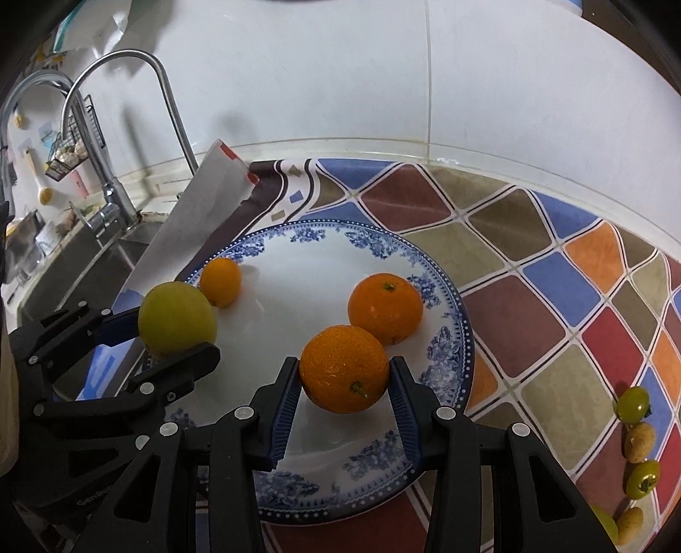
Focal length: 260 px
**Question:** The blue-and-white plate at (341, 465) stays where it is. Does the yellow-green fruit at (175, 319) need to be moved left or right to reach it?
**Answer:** right

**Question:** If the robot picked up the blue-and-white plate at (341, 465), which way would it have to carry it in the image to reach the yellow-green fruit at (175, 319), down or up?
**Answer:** up

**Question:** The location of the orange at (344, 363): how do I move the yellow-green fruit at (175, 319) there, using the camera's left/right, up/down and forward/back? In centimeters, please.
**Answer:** 9.1 centimeters to the right, 1.3 centimeters down, 2.0 centimeters back

